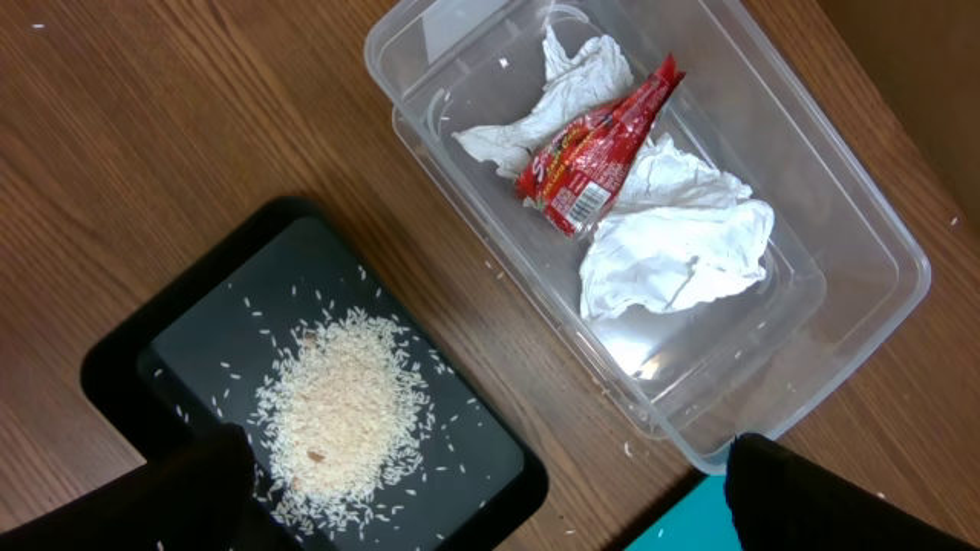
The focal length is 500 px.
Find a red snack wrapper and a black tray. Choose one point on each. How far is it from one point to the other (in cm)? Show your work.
Red snack wrapper: pixel (573, 176), depth ~ 34.6 cm
Black tray: pixel (155, 372), depth ~ 34.4 cm
Gap across the image ~ 32.2 cm
Depth gap = 34.6 - 34.4 = 0.2 cm
Straight-line distance = sqrt(gap across the image**2 + depth gap**2) = sqrt(32.2**2 + 0.2**2) = 32.2 cm
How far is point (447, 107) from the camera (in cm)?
35.7
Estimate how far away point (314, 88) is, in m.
0.35
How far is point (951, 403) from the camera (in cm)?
41.1
